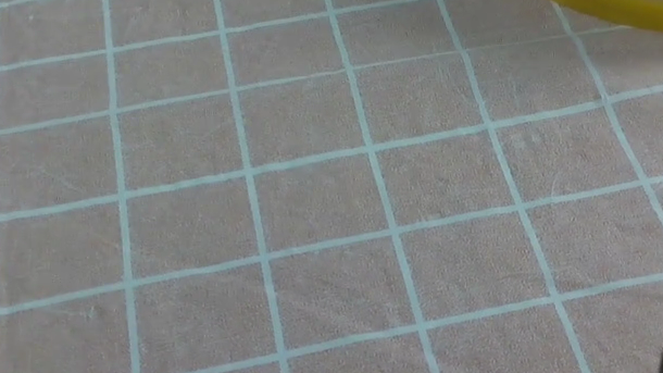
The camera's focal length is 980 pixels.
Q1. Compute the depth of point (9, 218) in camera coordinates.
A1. Roughly 36.9 cm from the viewpoint.

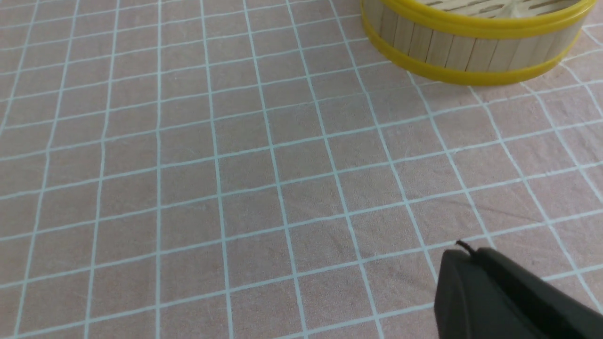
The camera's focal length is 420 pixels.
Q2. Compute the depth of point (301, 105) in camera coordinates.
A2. Roughly 39.5 cm from the viewpoint.

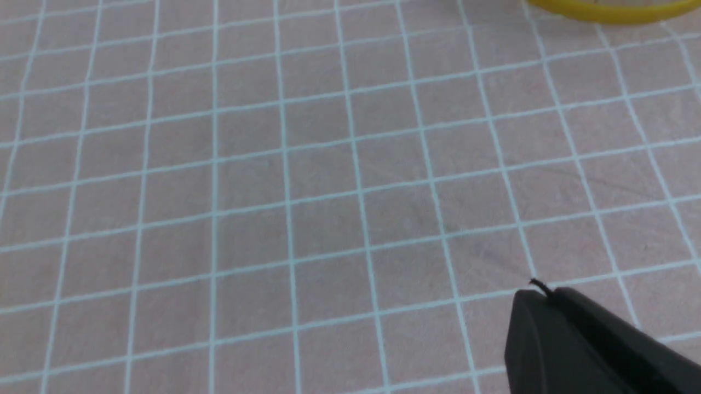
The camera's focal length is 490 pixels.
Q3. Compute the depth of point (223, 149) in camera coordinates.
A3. Roughly 34.8 cm from the viewpoint.

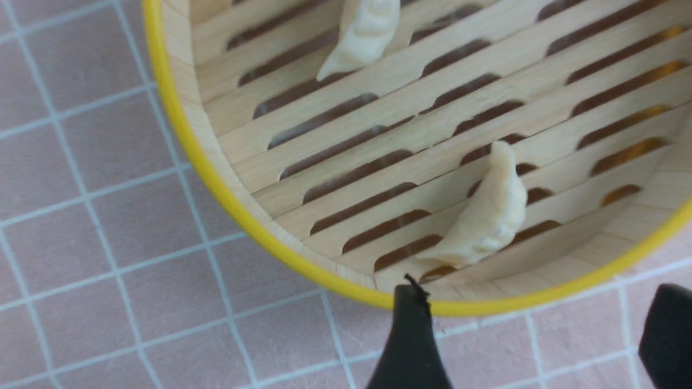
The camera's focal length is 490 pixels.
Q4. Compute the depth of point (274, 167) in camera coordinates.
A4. Roughly 21.4 cm from the viewpoint.

